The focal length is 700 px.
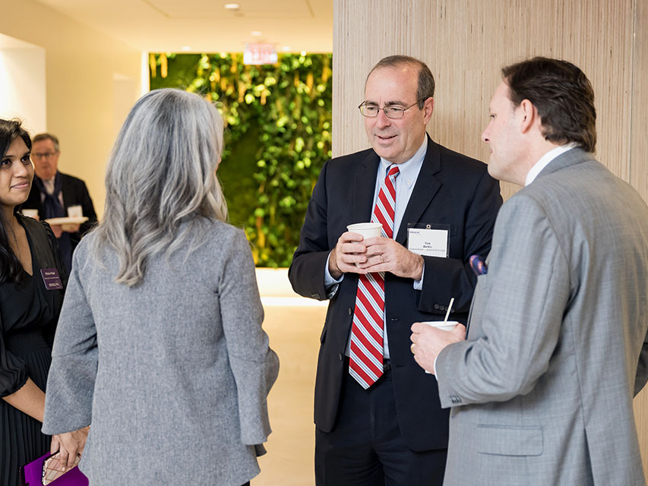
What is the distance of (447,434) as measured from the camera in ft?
6.64

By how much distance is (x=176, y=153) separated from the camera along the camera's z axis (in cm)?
146

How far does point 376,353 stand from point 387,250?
328 millimetres

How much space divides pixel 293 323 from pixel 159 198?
6.40 metres

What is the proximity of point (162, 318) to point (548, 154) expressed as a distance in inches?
34.5

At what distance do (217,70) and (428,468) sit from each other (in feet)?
31.0

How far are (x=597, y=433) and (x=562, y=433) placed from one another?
7 centimetres

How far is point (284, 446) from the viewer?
4.25m

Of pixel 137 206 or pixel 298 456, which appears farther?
pixel 298 456

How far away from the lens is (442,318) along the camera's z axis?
2.09 metres

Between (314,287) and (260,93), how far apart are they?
873 cm

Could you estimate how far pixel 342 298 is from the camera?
83.9 inches

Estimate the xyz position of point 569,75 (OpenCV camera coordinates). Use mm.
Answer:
(504, -344, 1449)

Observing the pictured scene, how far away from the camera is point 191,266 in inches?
56.9

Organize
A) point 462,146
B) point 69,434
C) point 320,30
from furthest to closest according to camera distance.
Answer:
1. point 320,30
2. point 462,146
3. point 69,434

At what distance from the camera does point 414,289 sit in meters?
2.06

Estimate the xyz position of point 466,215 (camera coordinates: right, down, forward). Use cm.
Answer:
(43, -8, 212)

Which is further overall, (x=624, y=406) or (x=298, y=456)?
(x=298, y=456)

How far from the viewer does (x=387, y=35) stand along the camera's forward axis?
281cm

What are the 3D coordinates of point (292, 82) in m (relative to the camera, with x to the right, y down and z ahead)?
(-0.47, -2.42, 10.47)

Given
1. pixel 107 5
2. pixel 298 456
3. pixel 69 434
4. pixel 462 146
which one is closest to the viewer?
pixel 69 434

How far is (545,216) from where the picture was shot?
1332 mm

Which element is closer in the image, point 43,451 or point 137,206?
point 137,206
